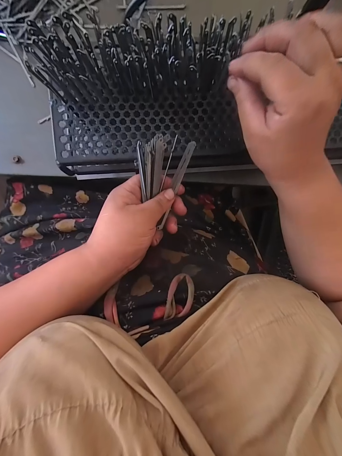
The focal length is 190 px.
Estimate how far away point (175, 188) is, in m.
0.23
